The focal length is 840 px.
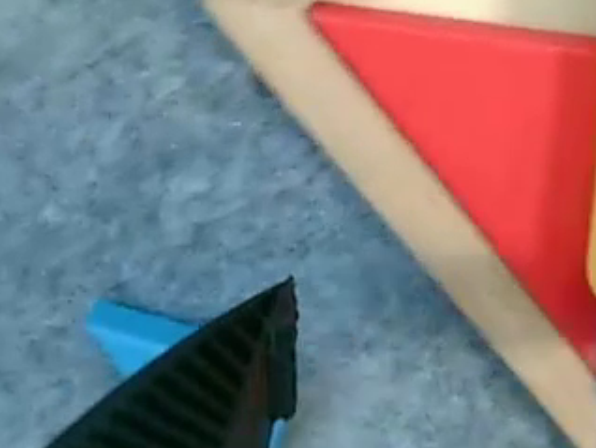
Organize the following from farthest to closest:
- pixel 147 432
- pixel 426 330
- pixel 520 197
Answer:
pixel 426 330
pixel 520 197
pixel 147 432

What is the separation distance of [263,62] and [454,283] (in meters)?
0.043

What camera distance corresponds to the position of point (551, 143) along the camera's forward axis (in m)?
0.114

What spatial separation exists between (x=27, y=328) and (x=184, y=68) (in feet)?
0.177

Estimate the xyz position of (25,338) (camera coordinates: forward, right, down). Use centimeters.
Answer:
(14.7, -4.5, 1.9)

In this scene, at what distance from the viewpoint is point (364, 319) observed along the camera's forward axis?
14.0cm

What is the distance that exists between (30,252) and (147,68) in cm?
3.7

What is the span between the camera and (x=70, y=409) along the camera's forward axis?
0.153 metres

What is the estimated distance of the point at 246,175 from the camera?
0.130 metres

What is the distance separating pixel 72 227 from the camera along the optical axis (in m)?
0.137

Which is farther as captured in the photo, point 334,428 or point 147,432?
point 334,428

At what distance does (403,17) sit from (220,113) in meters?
0.032

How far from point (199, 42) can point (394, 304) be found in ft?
0.171

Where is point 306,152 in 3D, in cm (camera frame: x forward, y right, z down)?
(12.8, 0.1, -1.1)

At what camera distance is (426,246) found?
123 mm

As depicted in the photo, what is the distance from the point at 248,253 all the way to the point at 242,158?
16 millimetres

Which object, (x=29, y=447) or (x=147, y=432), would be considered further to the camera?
(x=29, y=447)

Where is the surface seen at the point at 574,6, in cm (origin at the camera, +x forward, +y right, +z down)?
(11.3, 3.8, -3.0)

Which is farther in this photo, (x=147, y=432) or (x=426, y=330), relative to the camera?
(x=426, y=330)

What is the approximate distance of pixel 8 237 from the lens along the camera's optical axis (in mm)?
138

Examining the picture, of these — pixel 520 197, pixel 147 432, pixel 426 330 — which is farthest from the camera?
pixel 426 330

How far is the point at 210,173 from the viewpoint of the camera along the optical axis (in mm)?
131

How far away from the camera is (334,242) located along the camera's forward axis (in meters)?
0.134
